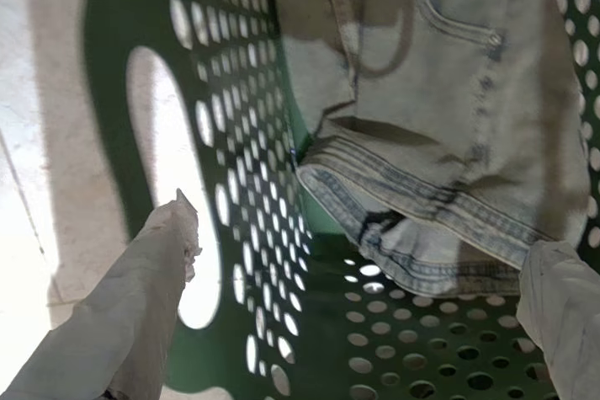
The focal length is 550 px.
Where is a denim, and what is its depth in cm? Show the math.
Position in the image: (444, 167)
Edge pixels: (313, 139), (578, 107)
Size in pixels = sqrt((578 - 313)^2 + (139 - 107)^2) = 267 px
Actual size ≈ 20.3 cm
Distance = focal length * actual size / size in pixels = 550 * 20.3 / 267 = 41.8 cm
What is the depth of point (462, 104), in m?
0.401
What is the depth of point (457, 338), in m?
0.402
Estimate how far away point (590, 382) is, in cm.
9.3
